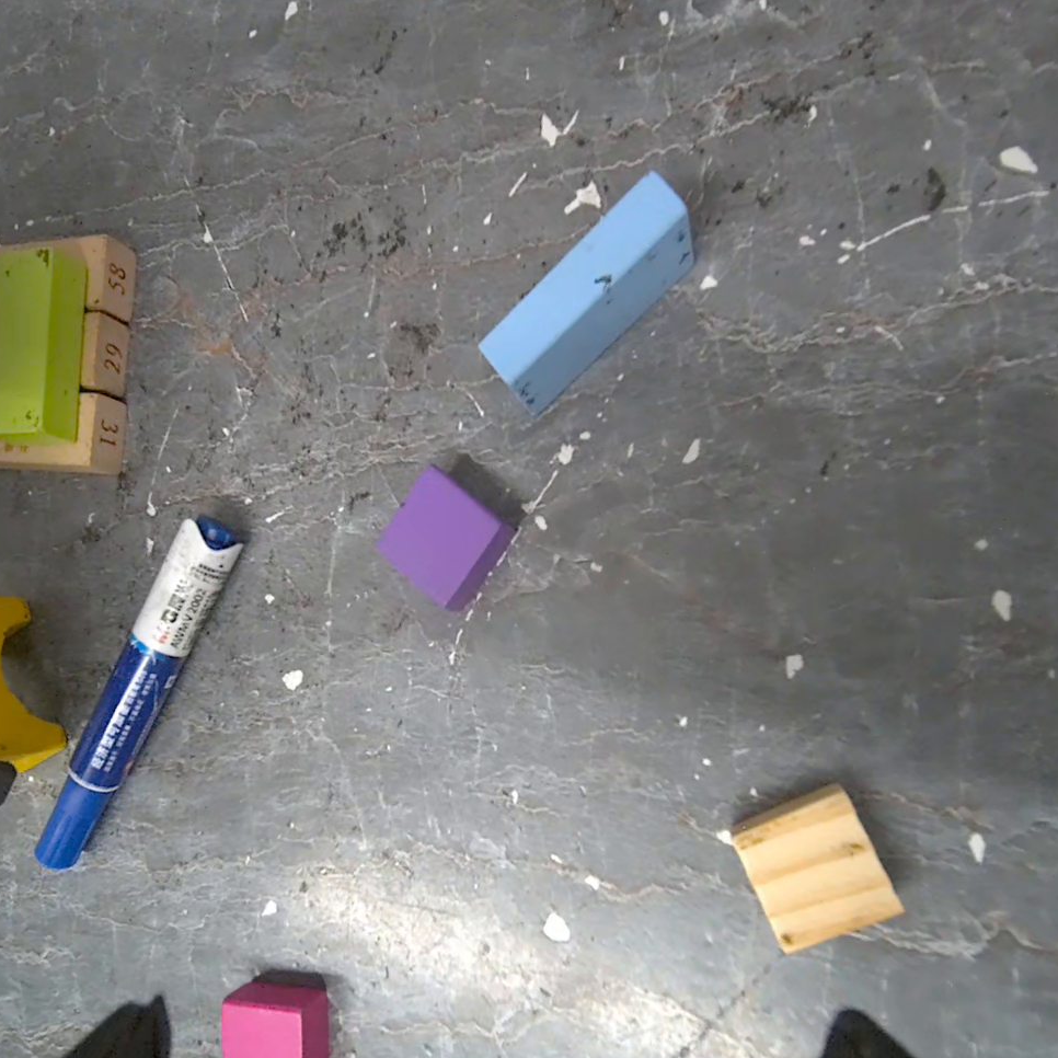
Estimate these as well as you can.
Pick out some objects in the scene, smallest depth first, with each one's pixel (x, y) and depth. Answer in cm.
- natural wooden block: [814, 870], 18.0 cm
- blue rectangular block: [642, 248], 18.7 cm
- purple cube: [440, 538], 21.5 cm
- blue marker pen: [203, 554], 23.8 cm
- natural wooden block: [105, 337], 26.6 cm
- natural wooden block: [111, 265], 26.6 cm

